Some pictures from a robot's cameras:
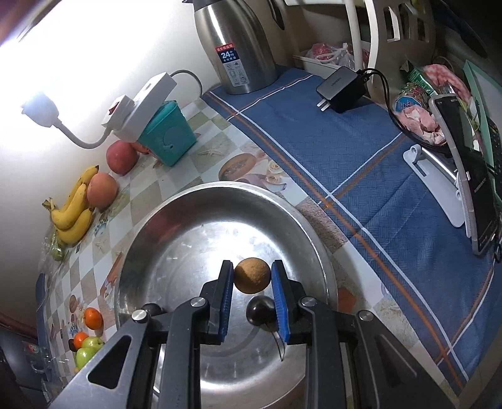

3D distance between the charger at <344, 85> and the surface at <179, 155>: 27.3cm
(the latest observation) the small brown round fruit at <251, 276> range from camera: 12.3cm
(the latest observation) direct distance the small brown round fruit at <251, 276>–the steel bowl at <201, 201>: 11.3cm
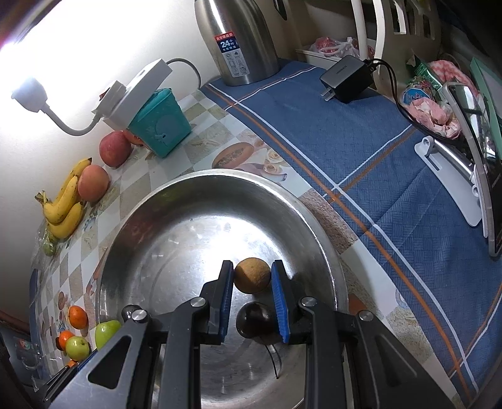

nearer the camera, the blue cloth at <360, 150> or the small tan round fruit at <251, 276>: the small tan round fruit
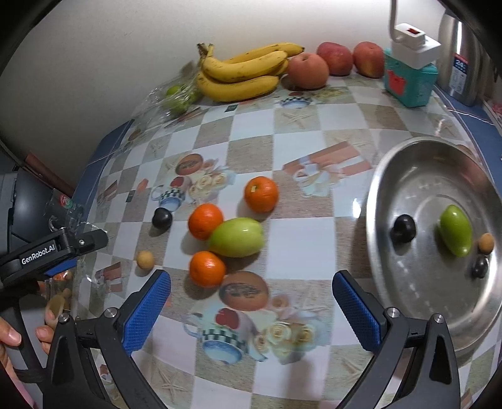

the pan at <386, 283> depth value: 11.8cm
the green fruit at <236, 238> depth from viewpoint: 16.8cm
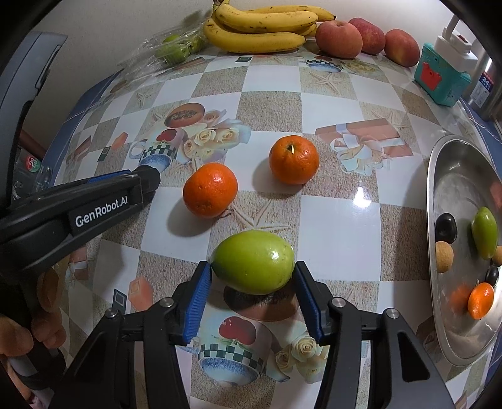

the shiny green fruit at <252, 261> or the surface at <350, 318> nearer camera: the surface at <350, 318>
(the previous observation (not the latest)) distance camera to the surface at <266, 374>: 13.6cm
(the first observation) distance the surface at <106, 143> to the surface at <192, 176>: 28.3cm
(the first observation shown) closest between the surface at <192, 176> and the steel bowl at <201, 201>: the steel bowl at <201, 201>
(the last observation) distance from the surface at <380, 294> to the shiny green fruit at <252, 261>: 10.2cm
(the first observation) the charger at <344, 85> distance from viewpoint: 19.6cm
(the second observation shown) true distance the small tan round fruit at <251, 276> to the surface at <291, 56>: 52.8cm
